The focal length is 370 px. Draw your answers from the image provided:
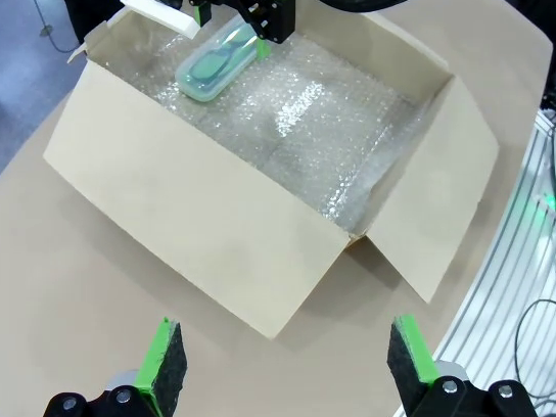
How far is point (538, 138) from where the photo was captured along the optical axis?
692 millimetres

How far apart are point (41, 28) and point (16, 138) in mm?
646

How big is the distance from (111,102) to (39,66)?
148.7cm

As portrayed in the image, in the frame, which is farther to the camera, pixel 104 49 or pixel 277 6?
pixel 104 49

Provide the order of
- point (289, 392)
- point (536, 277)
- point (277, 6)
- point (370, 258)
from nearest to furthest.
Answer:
point (277, 6), point (289, 392), point (370, 258), point (536, 277)

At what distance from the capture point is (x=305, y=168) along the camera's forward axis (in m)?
0.440

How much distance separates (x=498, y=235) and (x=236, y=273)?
1.737ft

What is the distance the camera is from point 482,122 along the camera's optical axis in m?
0.411

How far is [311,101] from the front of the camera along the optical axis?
1.535ft

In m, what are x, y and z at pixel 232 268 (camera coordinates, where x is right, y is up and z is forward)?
(-0.043, -0.056, 0.345)

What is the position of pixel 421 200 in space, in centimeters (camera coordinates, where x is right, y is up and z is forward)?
(14.3, 0.9, 35.0)

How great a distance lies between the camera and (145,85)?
445 mm

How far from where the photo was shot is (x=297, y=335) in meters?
0.395

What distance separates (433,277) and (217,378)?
25.8 cm

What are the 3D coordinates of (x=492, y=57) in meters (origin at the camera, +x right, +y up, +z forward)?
(0.385, 0.275, 0.552)

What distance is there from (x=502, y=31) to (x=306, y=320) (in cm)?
66.2

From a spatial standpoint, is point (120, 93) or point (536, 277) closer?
point (120, 93)

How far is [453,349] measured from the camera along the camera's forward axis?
0.545 metres

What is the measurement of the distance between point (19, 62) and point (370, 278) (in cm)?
182.3

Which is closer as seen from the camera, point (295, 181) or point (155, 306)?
point (155, 306)

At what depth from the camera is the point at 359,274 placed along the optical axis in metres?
0.421

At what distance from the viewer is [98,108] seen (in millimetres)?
356

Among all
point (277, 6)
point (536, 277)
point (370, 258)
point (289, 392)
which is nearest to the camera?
point (277, 6)
